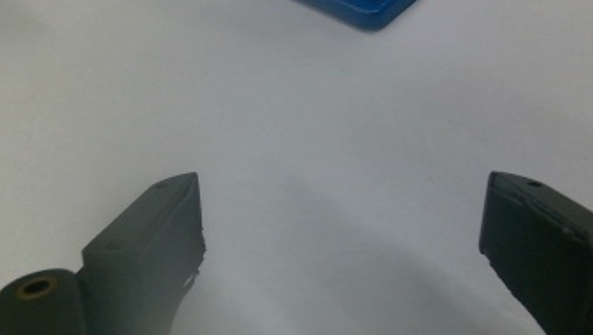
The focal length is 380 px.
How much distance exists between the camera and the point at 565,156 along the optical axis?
14.5cm

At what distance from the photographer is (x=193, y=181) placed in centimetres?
9.2

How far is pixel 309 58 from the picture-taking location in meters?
0.19

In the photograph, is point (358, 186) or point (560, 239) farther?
point (358, 186)

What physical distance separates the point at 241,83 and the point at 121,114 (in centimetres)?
6.1

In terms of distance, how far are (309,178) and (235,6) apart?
127 mm

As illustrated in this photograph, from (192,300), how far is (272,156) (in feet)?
0.21

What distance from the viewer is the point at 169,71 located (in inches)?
7.98

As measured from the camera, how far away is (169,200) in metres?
0.08

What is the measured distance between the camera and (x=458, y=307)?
4.82 inches

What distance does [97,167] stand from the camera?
0.17 metres

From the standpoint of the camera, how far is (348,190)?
5.94 inches

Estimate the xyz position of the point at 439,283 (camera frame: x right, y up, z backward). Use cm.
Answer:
(4.9, -3.9, -12.8)

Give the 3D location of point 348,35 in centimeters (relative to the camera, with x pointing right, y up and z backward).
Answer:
(2.7, 6.8, -19.8)

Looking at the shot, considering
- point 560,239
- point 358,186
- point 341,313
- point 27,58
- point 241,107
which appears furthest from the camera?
point 27,58

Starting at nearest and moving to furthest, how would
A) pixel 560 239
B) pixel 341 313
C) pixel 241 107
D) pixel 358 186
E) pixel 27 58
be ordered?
pixel 560 239 < pixel 341 313 < pixel 358 186 < pixel 241 107 < pixel 27 58

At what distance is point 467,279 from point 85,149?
17.3 centimetres

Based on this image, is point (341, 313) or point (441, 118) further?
point (441, 118)

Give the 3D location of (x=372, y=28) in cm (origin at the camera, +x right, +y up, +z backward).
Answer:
(3.9, 7.1, -19.5)

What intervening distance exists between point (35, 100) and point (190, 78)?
0.279 ft

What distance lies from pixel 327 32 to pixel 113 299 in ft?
0.56

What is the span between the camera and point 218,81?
19.4 centimetres

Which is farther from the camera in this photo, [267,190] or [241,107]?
[241,107]
